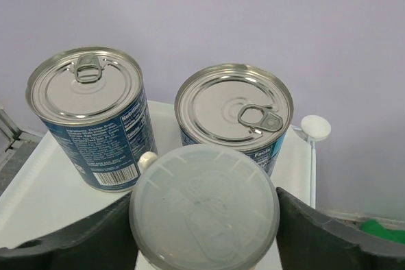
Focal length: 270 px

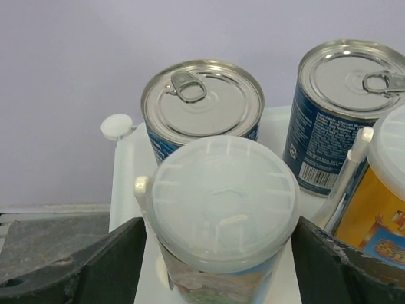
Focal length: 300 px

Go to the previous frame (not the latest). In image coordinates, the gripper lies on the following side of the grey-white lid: right.
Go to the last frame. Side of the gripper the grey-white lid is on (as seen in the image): right
